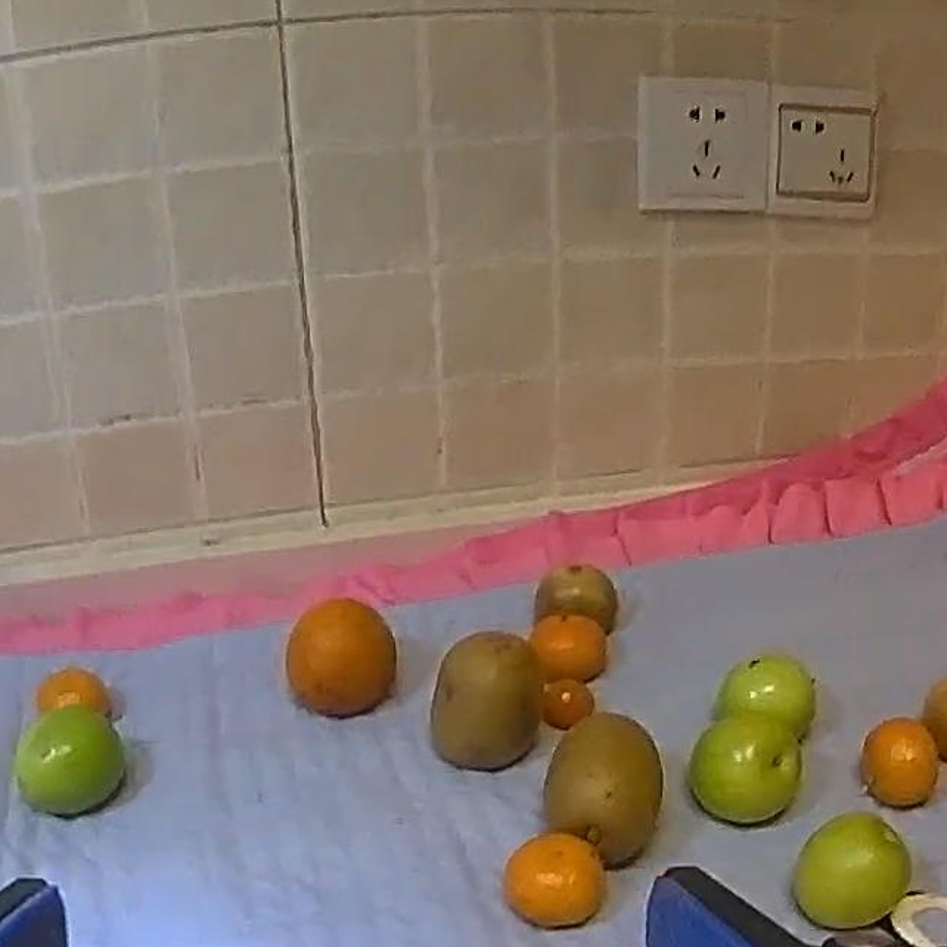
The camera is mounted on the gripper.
The horizontal direction the pink cloth at x=943, y=455 must move in the image to reach the greenish fruit at x=608, y=761 is left.
the on-screen vertical direction for getting the greenish fruit at x=608, y=761 to the pink cloth at x=943, y=455 is up
the greenish fruit at x=608, y=761 is the destination; in depth from the camera, the pink cloth at x=943, y=455 goes closer
